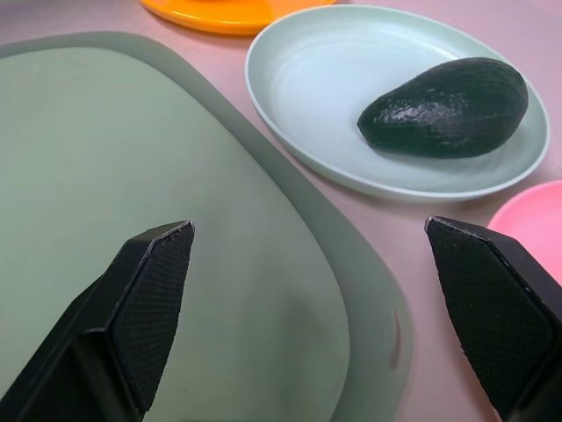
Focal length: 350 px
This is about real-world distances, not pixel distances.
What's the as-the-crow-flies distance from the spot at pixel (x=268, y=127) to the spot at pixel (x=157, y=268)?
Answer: 13.7 cm
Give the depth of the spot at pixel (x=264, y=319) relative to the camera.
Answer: 14.0 cm
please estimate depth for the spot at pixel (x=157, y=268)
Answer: 7.5 cm
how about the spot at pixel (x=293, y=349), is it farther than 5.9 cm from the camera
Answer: Yes
